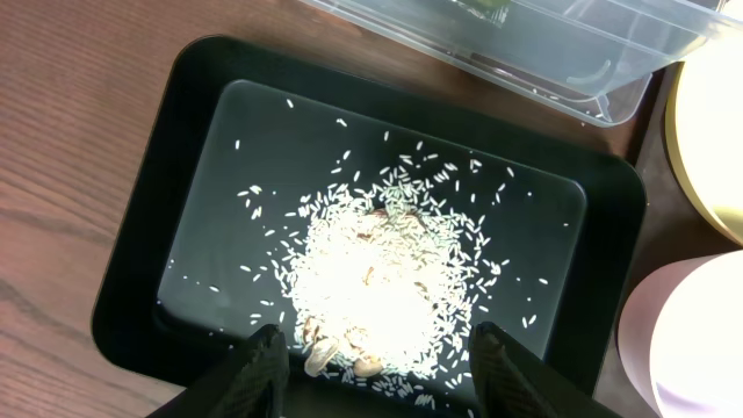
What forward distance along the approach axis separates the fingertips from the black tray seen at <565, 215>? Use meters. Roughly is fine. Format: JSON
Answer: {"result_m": 0.15}
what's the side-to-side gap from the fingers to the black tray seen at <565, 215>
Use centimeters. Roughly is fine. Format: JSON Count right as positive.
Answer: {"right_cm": 12}
